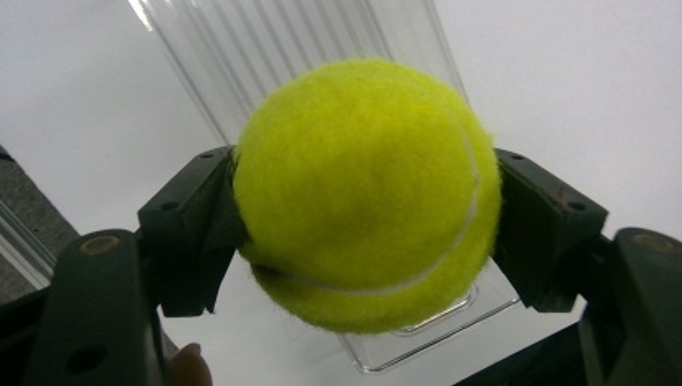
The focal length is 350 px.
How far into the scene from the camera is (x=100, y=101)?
0.20 meters

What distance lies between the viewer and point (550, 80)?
225 mm

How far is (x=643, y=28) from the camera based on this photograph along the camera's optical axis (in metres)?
0.22

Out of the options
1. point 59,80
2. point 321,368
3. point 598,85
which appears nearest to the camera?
point 59,80

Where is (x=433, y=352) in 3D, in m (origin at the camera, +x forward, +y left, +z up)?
(0.276, -0.073, -0.125)

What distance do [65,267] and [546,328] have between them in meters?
0.32

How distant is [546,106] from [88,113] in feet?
0.91

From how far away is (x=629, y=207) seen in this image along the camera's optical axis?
259 millimetres

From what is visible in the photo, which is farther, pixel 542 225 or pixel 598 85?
pixel 598 85

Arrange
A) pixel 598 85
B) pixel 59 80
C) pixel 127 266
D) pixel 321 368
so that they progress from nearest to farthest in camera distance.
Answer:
pixel 127 266
pixel 59 80
pixel 598 85
pixel 321 368

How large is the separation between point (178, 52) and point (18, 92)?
0.09 metres

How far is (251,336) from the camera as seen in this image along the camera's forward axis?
0.825ft

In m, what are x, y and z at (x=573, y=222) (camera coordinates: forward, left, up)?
(0.073, -0.049, -0.006)

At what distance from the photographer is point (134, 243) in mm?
72

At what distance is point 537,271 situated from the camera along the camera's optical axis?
0.268ft

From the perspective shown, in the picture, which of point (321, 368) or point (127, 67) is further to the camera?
point (321, 368)

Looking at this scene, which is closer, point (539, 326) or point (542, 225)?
point (542, 225)

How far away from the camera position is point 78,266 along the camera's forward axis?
0.212ft

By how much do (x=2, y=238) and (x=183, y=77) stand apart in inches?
42.36

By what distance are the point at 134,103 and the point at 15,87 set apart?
0.197 ft

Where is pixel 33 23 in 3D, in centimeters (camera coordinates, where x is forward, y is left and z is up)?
(18.3, 16.0, 8.8)

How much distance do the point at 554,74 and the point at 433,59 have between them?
0.08m

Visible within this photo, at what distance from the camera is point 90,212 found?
213 mm
